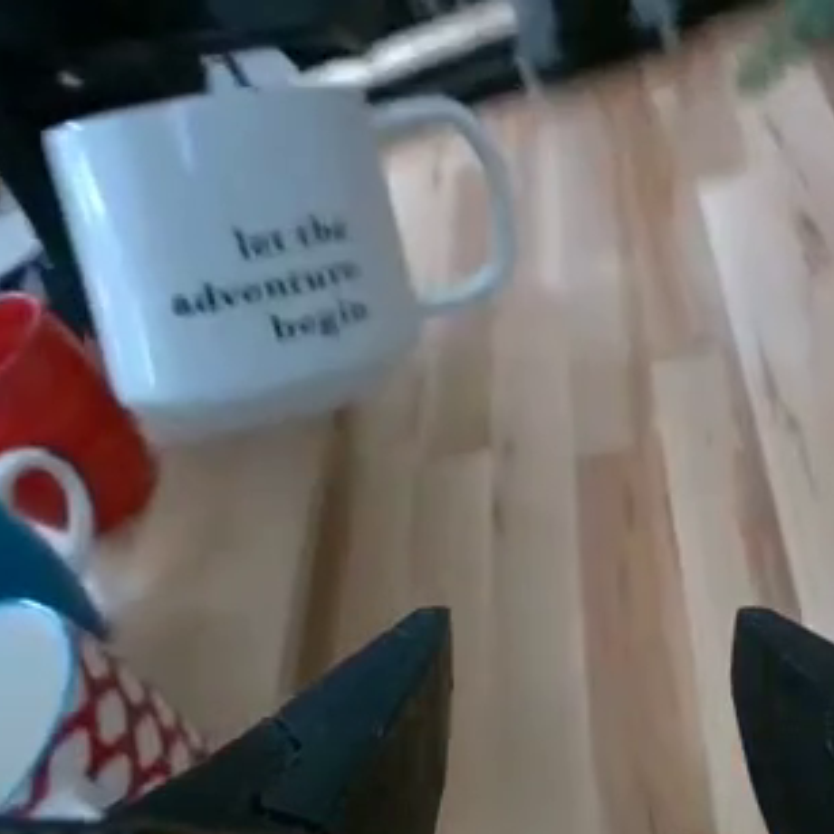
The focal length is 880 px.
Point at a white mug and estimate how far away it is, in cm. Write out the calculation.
Position in the image: (226, 202)
Edge pixels: (262, 90), (329, 406)
Size in the image = sqrt((329 - 262)^2 + (406 - 90)^2) = 323 px
Physical size: about 8.8 cm
Depth = focal length * physical size / size in the image = 880 * 8.8 / 323 = 24.0 cm
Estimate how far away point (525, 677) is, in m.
0.370
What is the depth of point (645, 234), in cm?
52.6
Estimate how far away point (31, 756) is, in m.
0.233
